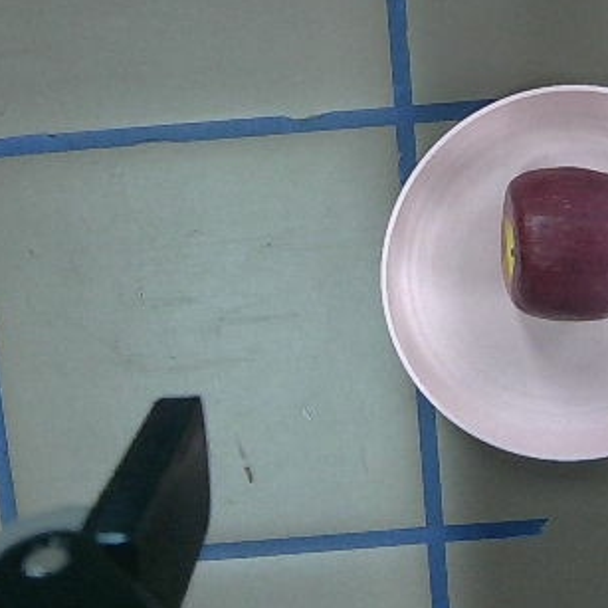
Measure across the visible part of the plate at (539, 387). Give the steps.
Physical span ≈ 19.7 cm
Edge pixels: (571, 86), (571, 458)
Span in pixels = 458 - 86 = 372 px
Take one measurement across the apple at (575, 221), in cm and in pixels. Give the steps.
Physical span ≈ 7.3 cm
Edge pixels: (575, 167), (575, 319)
Span in pixels = 319 - 167 = 152 px
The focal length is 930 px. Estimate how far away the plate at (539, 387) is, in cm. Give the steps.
Depth = focal length * physical span / span in pixels = 930 * 19.7 / 372 = 49.2 cm
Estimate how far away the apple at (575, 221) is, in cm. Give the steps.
Depth = focal length * physical span / span in pixels = 930 * 7.3 / 152 = 44.7 cm
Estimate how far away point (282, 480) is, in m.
0.518
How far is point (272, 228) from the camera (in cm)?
50.0
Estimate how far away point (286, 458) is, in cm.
51.6
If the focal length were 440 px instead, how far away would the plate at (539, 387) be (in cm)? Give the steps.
Depth = focal length * physical span / span in pixels = 440 * 19.7 / 372 = 23.3 cm
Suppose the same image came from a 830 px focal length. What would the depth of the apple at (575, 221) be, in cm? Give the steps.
Depth = focal length * physical span / span in pixels = 830 * 7.3 / 152 = 39.9 cm
